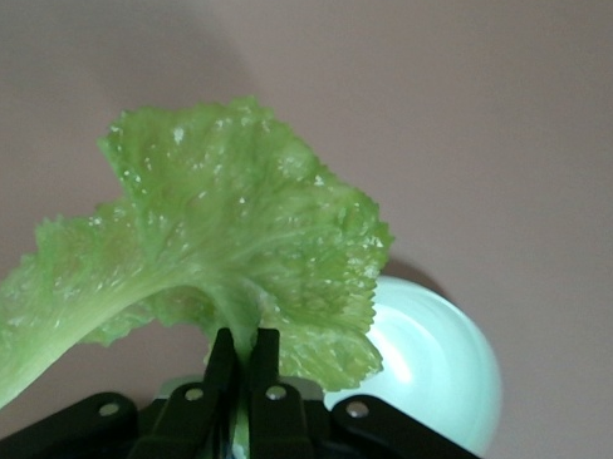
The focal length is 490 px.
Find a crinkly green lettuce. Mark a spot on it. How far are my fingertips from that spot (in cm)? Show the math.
Where the fingertips would meet: at (247, 376), depth ≈ 16.4 cm
Crinkly green lettuce: at (233, 231), depth ≈ 14.9 cm
Ahead = object depth − fingertip depth = 14.9 − 16.4 = -1.5 cm
Right of the fingertips ≈ -0.3 cm
Down from the fingertips ≈ -5.0 cm
Total distance = √(ahead² + right² + down²) = √((-1.5)² + (-0.3)² + (-5.0)²) = 5.2 cm
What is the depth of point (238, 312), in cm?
14.9
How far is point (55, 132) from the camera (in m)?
0.322
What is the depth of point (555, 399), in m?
0.402
